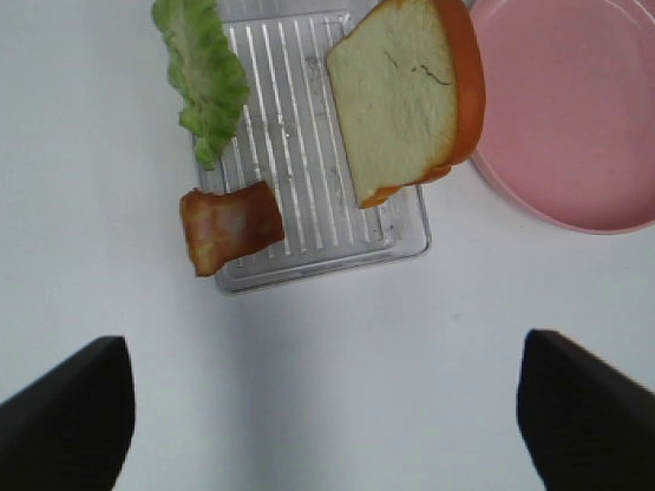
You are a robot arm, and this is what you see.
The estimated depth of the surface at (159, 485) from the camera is 0.365 m.
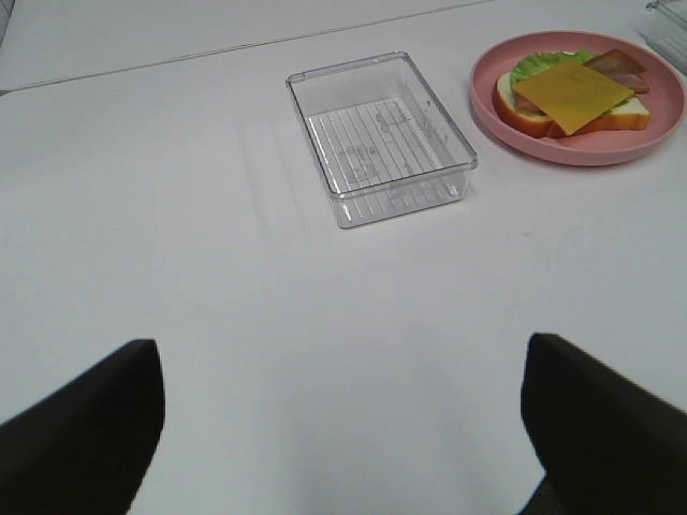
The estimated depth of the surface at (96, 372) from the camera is 0.099 m.
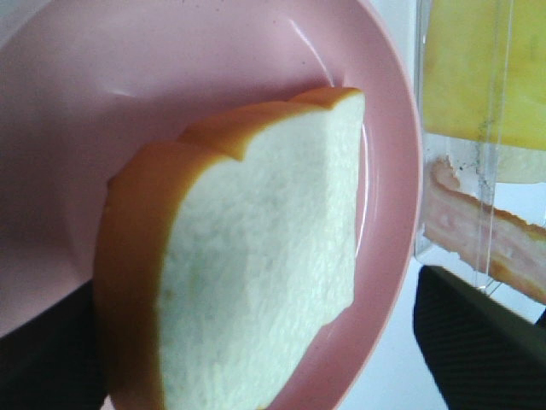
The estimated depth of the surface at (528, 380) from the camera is 0.073 m.
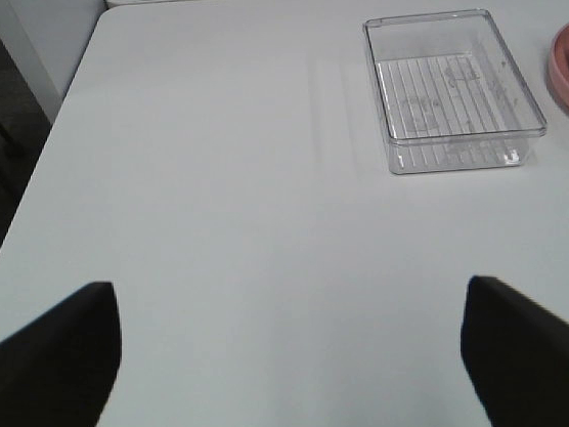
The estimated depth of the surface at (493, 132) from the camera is 0.424 m.
